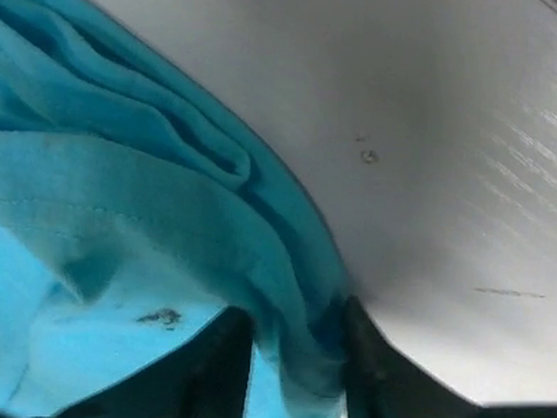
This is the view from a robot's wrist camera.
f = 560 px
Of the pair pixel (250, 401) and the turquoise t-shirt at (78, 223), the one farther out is pixel (250, 401).
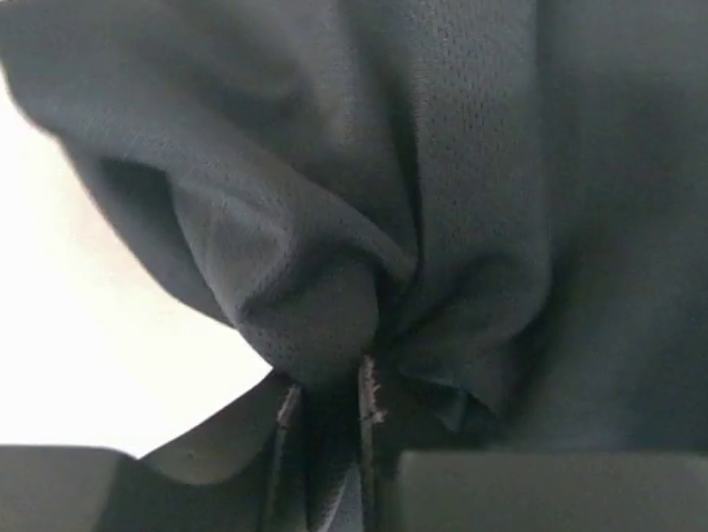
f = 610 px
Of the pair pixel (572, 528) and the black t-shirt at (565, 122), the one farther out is the black t-shirt at (565, 122).
